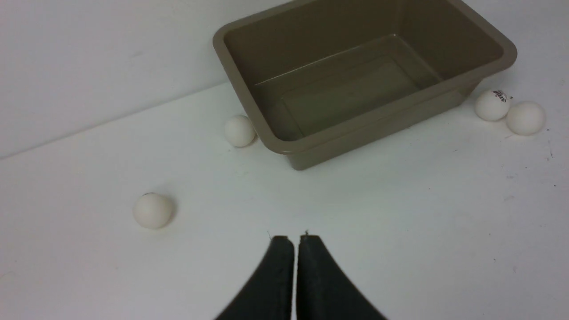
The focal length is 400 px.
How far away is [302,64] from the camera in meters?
0.575

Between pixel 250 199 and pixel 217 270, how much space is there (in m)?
0.089

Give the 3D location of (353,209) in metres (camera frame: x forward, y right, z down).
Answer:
(0.453, 0.076, 0.050)

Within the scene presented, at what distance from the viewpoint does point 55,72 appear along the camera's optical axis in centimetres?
47.6

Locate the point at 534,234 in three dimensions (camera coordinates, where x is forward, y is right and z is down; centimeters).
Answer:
(42.1, 25.9, 7.2)

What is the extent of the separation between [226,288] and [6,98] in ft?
1.137

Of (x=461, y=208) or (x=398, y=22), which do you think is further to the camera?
(x=398, y=22)

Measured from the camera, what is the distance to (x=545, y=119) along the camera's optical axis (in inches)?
19.13

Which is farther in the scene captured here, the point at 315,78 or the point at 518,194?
the point at 315,78

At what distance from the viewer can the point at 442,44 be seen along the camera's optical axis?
1.732 feet

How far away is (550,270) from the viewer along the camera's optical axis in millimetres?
397

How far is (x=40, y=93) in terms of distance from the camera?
0.490 meters

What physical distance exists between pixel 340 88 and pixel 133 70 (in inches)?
10.88

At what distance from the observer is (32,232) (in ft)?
1.540

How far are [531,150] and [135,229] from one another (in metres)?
0.475

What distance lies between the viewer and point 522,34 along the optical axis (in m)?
0.608

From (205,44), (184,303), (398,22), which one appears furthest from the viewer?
(398,22)

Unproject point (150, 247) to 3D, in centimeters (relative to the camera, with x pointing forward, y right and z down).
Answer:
(44.5, -15.1, 9.2)

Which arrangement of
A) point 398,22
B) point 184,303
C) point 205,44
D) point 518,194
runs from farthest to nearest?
1. point 398,22
2. point 205,44
3. point 518,194
4. point 184,303

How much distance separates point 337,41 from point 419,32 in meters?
0.114

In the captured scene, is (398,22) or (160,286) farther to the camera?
(398,22)

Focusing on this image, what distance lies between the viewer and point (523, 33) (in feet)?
2.000

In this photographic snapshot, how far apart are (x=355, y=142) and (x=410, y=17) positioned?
0.749 ft
